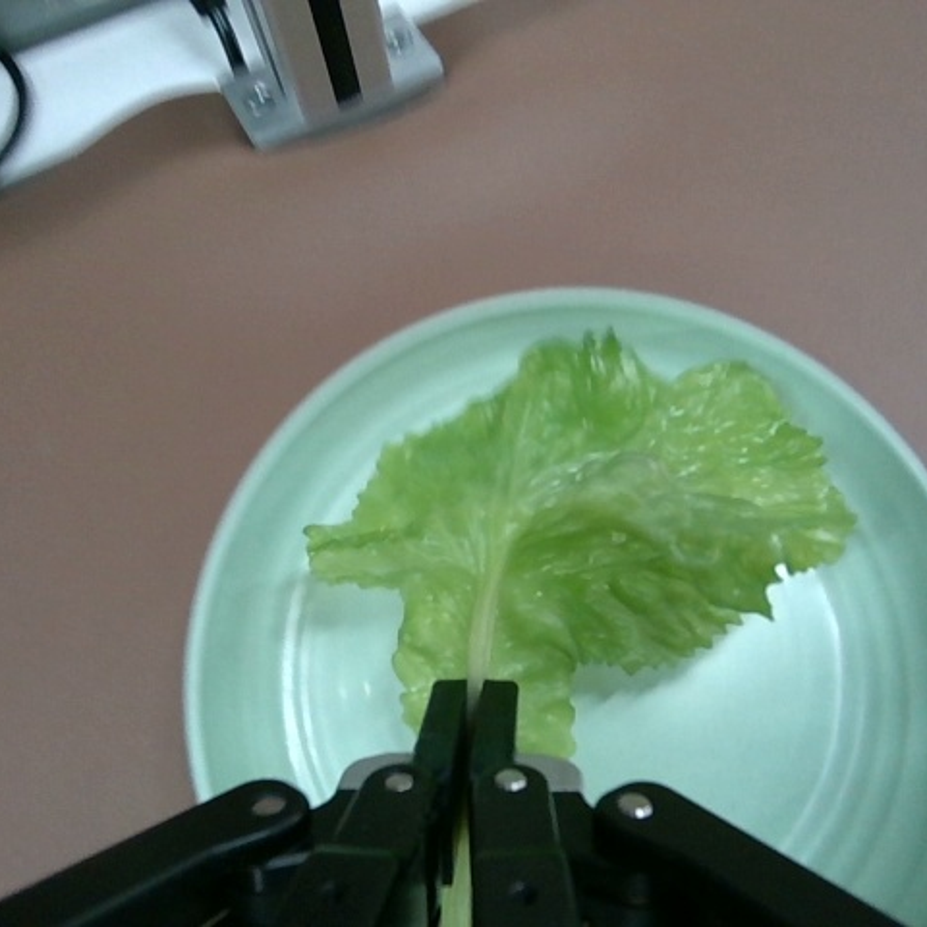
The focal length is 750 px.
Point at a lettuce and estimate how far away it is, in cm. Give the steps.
Pixel: (605, 510)
Opposite edges: (394, 658), (775, 394)
Size in pixels = √((775 − 394)² + (658 − 394)²) = 464 px
True size ≈ 10.9 cm
Distance = focal length × true size / size in pixels = 750 × 10.9 / 464 = 17.6 cm
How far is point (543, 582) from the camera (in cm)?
17.4
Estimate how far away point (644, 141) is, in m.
0.281
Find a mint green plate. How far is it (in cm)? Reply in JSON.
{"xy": [842, 725], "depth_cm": 19.3}
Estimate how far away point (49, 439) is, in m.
0.237
